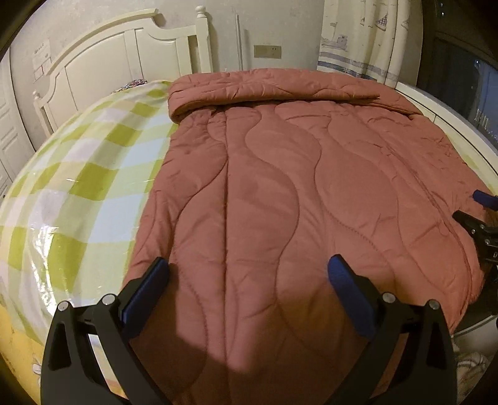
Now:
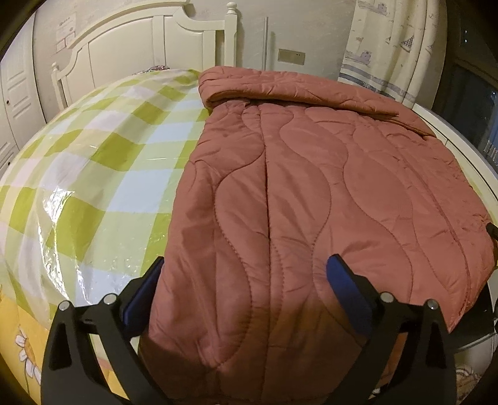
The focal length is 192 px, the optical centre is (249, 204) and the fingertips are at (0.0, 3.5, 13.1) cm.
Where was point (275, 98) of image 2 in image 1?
[243, 100]
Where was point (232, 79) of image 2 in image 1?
[199, 87]
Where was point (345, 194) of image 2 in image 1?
[315, 200]
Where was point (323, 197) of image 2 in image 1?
[290, 208]
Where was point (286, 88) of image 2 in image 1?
[252, 88]
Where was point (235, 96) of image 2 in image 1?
[200, 106]
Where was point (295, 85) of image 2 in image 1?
[263, 82]
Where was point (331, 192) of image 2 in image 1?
[299, 199]
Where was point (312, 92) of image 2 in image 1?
[281, 88]
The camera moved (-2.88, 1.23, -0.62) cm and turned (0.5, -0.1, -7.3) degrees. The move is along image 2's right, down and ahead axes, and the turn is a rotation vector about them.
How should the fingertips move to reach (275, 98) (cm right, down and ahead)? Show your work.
Match in image 1: (243, 100)
Lens distortion: too large to triangulate
Estimated depth ≈ 24.8 cm
Right of the camera ≈ 3.8 cm
Down from the camera ≈ -15.3 cm
Offset = (right, down, depth) − fingertips = (3.8, -15.3, 24.8) − (0.0, 3.5, 13.1) = (3.8, -18.8, 11.7) cm
Between the fingers? no
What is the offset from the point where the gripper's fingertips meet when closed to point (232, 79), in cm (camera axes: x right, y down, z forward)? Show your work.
Match in image 1: (199, 87)
Lens distortion: too large to triangulate
Estimated depth ≈ 25.6 cm
Right of the camera ≈ -2.6 cm
Down from the camera ≈ -19.6 cm
Offset = (right, down, depth) − fingertips = (-2.6, -19.6, 25.6) − (0.0, 3.5, 13.1) = (-2.6, -23.1, 12.5) cm
Between the fingers? no
